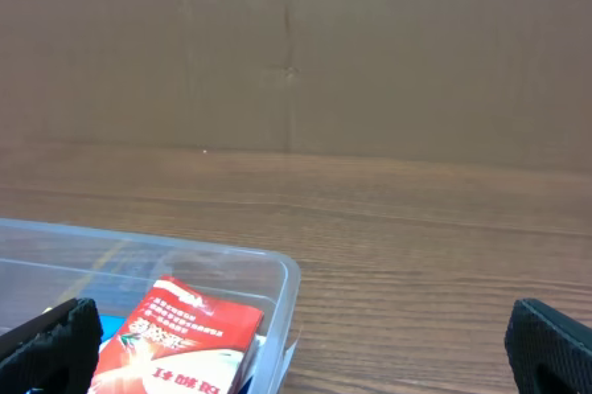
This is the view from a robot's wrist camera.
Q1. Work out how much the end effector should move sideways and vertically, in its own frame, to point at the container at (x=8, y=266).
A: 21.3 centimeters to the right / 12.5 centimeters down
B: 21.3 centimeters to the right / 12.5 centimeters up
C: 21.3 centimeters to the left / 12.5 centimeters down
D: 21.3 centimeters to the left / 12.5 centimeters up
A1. C: 21.3 centimeters to the left / 12.5 centimeters down

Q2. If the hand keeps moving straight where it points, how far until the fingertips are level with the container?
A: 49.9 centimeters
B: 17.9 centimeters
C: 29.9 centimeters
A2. B: 17.9 centimeters

